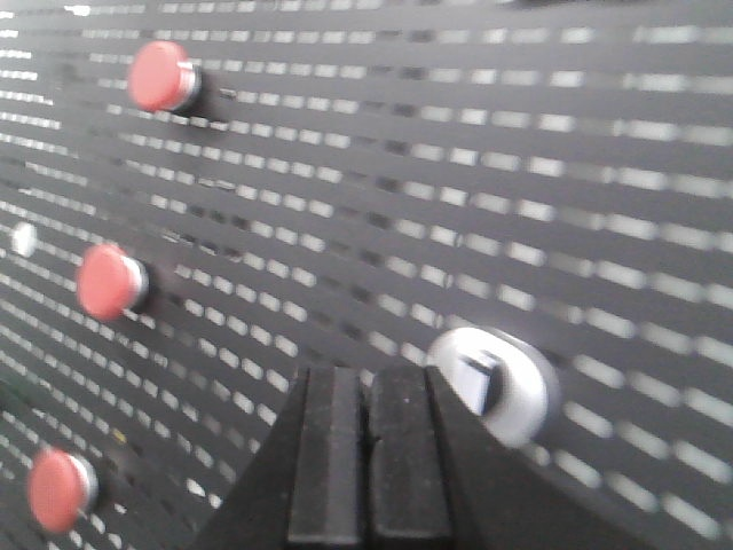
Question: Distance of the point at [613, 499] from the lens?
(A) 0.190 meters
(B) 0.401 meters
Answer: (A) 0.190 meters

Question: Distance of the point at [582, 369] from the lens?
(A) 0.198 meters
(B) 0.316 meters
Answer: (A) 0.198 meters

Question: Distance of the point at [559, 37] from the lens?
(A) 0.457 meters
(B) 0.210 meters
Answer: (B) 0.210 meters

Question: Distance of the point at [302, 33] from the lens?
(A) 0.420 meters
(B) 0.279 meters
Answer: (B) 0.279 meters

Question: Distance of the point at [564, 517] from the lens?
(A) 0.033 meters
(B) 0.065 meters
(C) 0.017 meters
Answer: (B) 0.065 meters

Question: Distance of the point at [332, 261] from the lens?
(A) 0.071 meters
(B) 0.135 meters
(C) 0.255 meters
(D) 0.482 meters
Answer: (C) 0.255 meters

